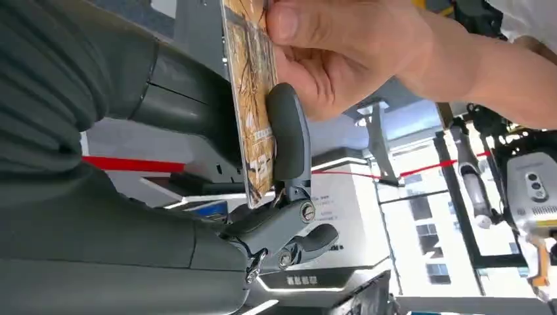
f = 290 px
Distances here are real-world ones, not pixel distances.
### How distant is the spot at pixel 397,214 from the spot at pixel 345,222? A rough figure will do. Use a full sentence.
The spot at pixel 345,222 and the spot at pixel 397,214 are 128 centimetres apart.

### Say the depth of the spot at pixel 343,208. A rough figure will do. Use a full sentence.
Along the camera's viewing axis, the spot at pixel 343,208 is 529 centimetres out.

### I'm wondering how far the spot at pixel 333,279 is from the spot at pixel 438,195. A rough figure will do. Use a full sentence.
Going straight from the spot at pixel 438,195 to the spot at pixel 333,279 covers 256 centimetres.

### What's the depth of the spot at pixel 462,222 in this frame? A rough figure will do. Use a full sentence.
The distance from the camera to the spot at pixel 462,222 comes out to 502 centimetres.

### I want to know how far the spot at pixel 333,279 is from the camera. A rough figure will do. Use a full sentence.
The spot at pixel 333,279 lies at roughly 513 centimetres from the camera.

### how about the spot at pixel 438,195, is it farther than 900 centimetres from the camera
No

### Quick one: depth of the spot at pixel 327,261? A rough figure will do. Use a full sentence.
The spot at pixel 327,261 sits 526 centimetres from the camera.

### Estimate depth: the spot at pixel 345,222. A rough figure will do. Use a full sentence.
The distance from the camera to the spot at pixel 345,222 is 521 centimetres.

